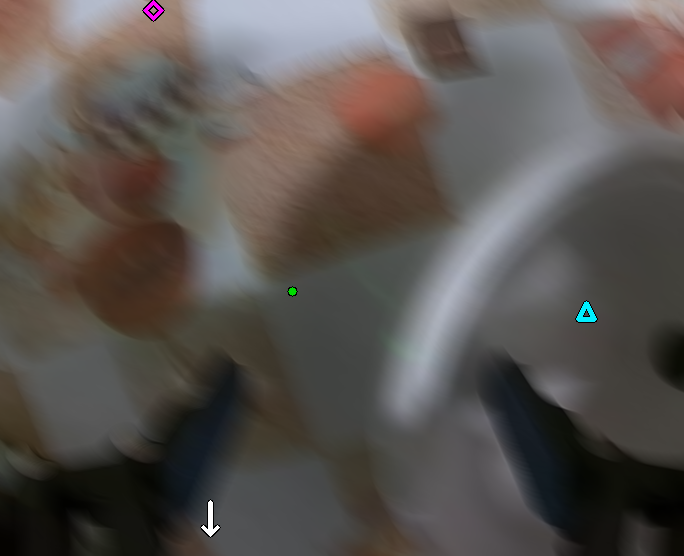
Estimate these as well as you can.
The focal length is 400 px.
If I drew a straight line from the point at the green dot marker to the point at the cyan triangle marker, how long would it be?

4.1 inches

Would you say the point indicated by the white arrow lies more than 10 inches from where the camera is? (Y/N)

N

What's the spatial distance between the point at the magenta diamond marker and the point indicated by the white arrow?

9.1 inches

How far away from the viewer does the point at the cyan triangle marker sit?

4.9 inches

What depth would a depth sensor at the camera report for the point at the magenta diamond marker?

5.1 inches

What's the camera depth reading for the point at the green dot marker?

5.4 inches

